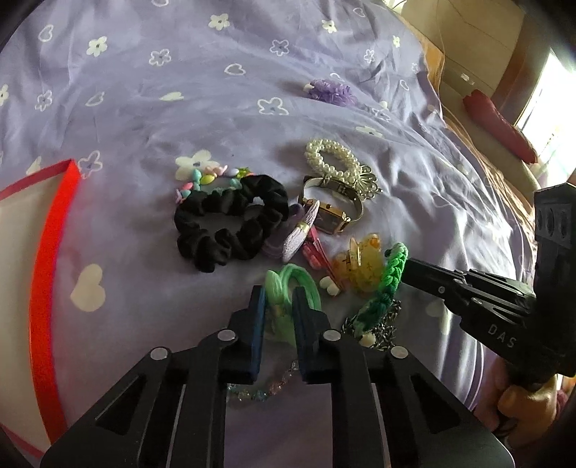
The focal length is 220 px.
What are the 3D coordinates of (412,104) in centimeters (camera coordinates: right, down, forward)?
(39.0, -38.6, 47.3)

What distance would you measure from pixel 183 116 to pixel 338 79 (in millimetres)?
380

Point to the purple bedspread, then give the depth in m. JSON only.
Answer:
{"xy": [216, 90], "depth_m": 0.263}

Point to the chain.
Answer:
[382, 328]

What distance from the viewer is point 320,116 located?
271 mm

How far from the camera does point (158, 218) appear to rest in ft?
0.517

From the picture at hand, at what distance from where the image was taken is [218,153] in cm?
20.2

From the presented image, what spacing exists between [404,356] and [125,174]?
0.251m

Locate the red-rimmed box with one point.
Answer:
(47,252)

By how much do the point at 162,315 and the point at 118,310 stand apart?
0.111 ft

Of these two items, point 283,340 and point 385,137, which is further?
point 385,137

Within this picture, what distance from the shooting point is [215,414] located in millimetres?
45

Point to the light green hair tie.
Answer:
(288, 284)

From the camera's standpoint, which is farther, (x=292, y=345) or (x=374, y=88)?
(x=374, y=88)

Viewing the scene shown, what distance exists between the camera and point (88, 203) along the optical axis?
153mm

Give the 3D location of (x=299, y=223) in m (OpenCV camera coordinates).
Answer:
(0.015, -0.009, 0.152)

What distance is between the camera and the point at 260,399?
99mm

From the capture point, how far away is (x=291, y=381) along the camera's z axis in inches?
4.25

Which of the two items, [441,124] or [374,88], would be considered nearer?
[374,88]

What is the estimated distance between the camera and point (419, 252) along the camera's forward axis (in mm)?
178

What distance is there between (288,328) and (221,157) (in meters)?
0.163
